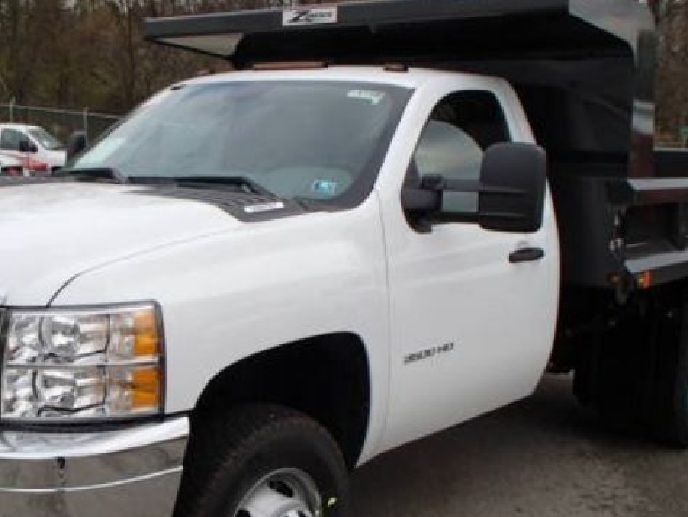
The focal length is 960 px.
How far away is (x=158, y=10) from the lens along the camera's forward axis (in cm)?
3794

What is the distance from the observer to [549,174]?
4.80 meters

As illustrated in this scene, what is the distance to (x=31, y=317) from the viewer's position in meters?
2.44

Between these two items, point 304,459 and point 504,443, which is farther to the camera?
point 504,443

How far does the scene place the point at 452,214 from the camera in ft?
12.1

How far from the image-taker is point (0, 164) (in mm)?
15604

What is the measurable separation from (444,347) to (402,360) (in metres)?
0.31

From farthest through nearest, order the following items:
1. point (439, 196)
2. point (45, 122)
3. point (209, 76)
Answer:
point (45, 122) → point (209, 76) → point (439, 196)

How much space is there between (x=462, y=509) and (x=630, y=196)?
1661 mm

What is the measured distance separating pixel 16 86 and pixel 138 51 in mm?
5625

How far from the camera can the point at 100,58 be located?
130ft

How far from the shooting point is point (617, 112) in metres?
4.96

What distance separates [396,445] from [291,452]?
2.83 ft

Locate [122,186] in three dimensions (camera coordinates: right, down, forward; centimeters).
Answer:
(-86, -28, 368)

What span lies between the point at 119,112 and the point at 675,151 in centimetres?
3537

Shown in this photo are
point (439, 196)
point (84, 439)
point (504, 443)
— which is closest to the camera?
point (84, 439)

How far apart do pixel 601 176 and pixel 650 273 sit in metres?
0.53

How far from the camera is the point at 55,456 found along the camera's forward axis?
2.37 meters

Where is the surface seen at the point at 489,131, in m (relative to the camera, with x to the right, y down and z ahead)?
(0.65, -0.57, 4.48)

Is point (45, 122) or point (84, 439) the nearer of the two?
point (84, 439)

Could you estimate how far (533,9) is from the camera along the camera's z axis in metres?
4.23

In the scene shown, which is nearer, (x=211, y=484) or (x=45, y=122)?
(x=211, y=484)

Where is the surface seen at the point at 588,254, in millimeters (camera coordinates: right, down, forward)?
(1148, -13, 4679)
